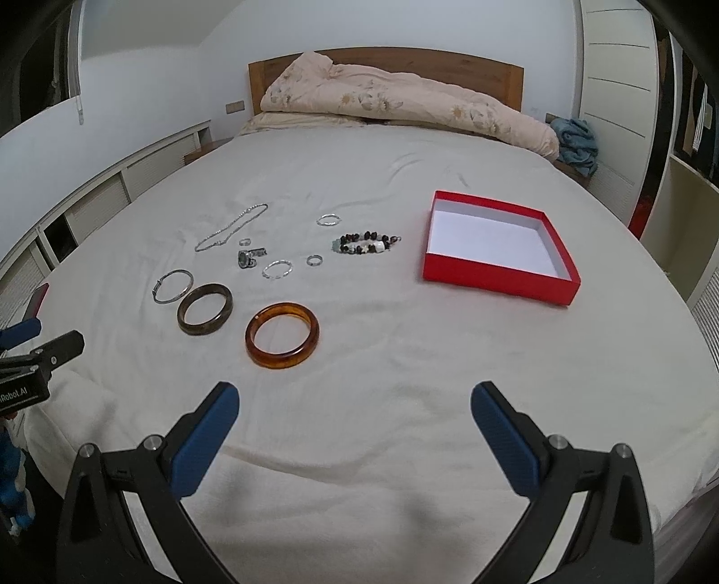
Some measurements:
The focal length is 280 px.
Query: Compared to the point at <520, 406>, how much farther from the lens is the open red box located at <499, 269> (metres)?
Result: 0.076
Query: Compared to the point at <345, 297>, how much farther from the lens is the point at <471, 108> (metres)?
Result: 0.716
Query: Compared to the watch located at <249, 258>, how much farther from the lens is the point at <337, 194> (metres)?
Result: 0.145
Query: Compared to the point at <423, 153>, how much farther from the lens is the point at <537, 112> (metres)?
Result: 0.484
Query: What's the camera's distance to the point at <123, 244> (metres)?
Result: 0.450
